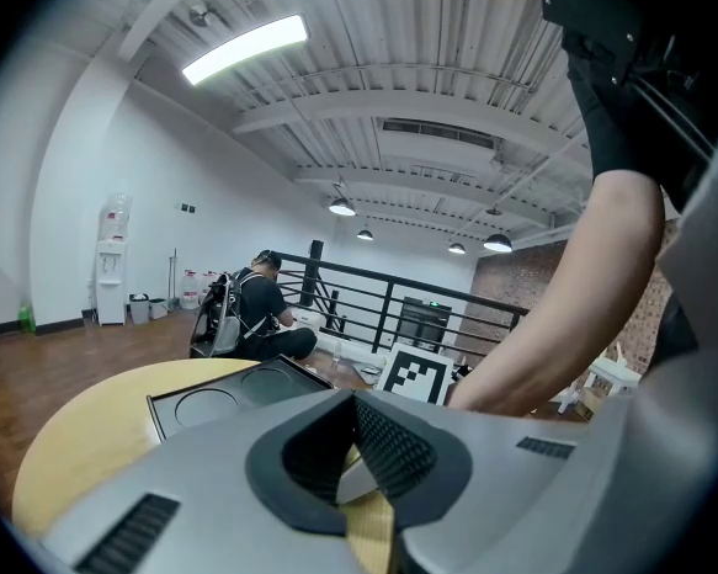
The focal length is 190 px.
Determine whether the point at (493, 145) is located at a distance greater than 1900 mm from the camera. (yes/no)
Yes.
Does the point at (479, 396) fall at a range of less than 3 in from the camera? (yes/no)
No.
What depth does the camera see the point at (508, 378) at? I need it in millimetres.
Around 141 mm.
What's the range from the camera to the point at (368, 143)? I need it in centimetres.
Around 376.8 cm.
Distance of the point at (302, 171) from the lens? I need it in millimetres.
Around 5223 mm.
